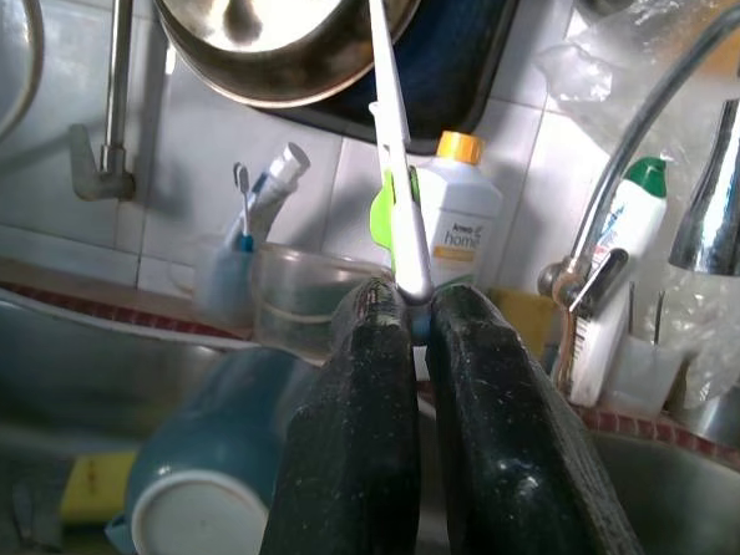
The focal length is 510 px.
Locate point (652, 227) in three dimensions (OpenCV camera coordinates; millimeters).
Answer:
(256, -46, 453)

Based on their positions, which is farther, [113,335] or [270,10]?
[113,335]

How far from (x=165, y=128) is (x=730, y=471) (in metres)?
0.629

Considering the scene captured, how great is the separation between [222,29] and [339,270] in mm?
227

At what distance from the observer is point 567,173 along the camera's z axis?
0.509 metres

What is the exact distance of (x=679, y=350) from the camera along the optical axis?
47.4cm

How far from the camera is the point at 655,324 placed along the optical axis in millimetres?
472

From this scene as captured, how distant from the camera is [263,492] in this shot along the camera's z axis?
0.194m

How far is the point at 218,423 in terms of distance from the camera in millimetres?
215

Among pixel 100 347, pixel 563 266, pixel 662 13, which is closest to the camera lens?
pixel 662 13

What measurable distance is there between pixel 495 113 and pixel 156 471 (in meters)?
0.439

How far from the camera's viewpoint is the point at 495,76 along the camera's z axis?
0.477m

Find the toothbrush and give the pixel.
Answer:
[391,143]

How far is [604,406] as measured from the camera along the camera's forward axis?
49.9 centimetres

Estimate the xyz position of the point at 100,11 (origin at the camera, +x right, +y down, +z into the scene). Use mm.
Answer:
(-263, -259, 489)

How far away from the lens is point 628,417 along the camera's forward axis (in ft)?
1.627

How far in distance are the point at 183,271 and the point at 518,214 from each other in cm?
35.9

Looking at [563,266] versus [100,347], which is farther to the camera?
[563,266]
